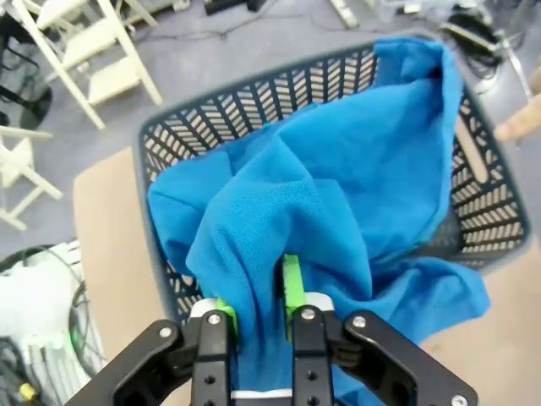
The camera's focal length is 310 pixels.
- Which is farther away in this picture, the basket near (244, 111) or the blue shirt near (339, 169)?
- The basket, I'd say.
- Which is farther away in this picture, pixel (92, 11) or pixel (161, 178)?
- Pixel (92, 11), I'd say.
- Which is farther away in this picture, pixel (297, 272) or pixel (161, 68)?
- Pixel (161, 68), I'd say.
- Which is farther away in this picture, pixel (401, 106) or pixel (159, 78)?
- Pixel (159, 78), I'd say.
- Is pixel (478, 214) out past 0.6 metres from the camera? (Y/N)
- N
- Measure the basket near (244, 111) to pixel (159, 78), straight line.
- roughly 1.463 metres
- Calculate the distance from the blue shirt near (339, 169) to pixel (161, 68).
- That's roughly 1.644 metres.
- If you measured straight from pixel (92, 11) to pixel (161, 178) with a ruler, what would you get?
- My estimate is 1.955 metres.
